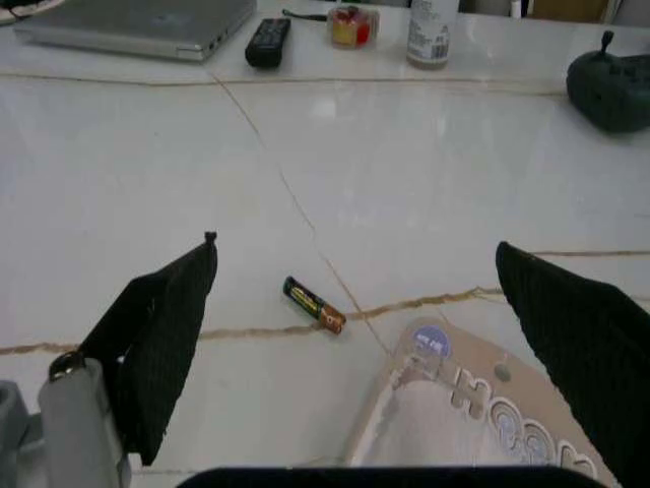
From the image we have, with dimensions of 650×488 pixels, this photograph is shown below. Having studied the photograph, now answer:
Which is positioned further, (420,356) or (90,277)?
(90,277)

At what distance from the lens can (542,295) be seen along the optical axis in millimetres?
94

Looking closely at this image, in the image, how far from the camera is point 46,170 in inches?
11.90

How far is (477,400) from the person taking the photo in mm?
174

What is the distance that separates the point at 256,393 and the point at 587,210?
0.272 metres

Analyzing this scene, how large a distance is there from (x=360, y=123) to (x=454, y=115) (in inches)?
4.02

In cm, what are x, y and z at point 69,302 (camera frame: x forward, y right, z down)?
(21.7, -16.5, 2.9)

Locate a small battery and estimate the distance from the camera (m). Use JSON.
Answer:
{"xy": [314, 306], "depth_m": 0.203}

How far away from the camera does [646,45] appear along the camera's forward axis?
451 millimetres

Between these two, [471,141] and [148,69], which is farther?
[148,69]

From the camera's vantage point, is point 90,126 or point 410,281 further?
point 90,126

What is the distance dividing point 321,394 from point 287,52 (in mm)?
375

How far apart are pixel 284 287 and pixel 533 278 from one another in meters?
0.143

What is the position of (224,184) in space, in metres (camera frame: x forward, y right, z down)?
(0.285, -0.082, -0.038)

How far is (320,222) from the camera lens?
25.6 cm

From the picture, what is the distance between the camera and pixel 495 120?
1.119 feet

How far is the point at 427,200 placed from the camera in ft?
0.884

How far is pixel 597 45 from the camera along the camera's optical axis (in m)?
0.455

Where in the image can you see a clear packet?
(476, 408)
